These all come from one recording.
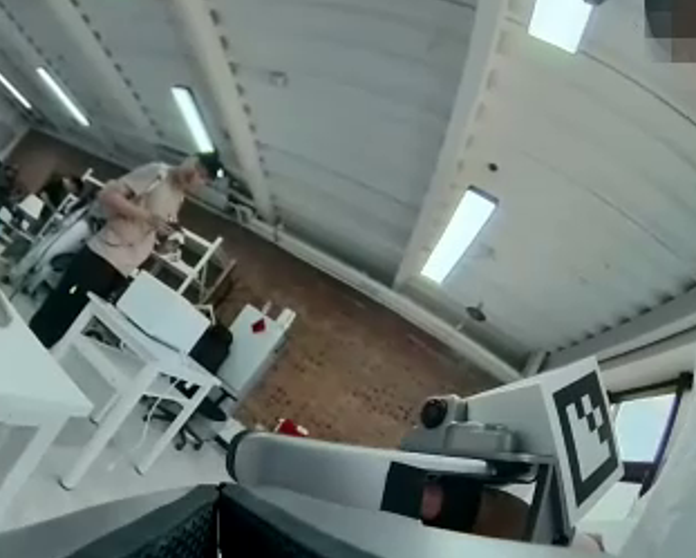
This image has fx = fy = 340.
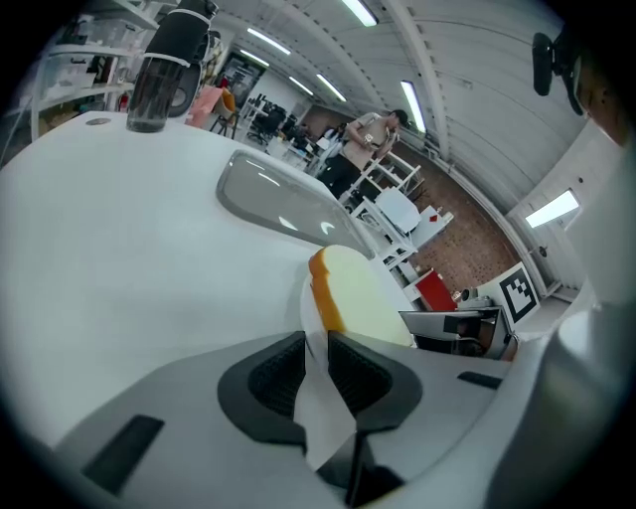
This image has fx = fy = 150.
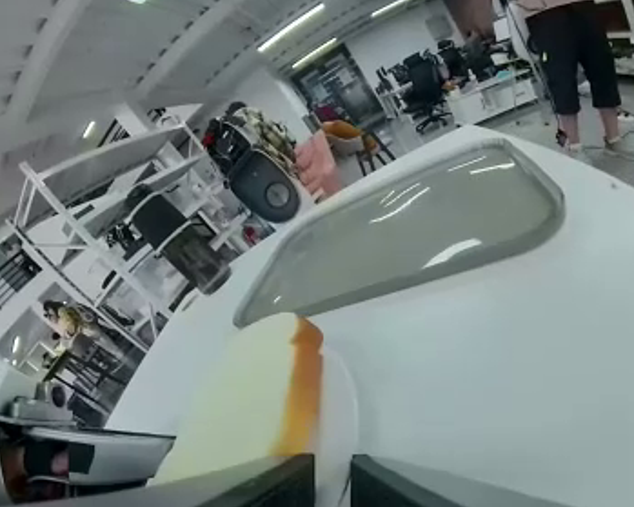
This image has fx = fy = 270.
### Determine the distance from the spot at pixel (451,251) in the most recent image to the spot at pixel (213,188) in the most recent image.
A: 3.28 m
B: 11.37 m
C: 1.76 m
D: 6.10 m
A

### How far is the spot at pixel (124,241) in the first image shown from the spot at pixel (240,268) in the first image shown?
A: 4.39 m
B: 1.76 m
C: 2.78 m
C

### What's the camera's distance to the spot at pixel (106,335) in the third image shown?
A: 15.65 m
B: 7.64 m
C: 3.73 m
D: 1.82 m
C

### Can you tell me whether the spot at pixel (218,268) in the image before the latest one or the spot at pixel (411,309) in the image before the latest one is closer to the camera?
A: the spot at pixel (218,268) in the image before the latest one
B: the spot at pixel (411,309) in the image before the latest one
A

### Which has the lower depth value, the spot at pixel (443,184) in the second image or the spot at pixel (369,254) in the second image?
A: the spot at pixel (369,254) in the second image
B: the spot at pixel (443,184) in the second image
A

